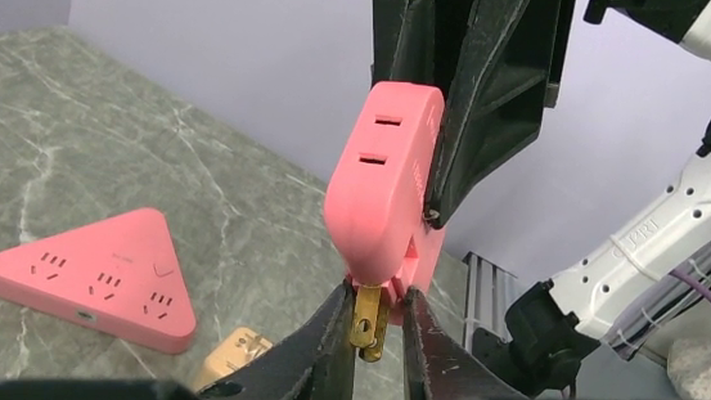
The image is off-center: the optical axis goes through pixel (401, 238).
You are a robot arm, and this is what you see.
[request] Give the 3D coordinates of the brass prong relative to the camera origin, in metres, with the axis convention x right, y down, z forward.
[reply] (-0.009, 0.022, 0.130)
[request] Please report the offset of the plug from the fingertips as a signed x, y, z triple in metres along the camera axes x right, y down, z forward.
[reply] (0.002, -0.030, -0.033)
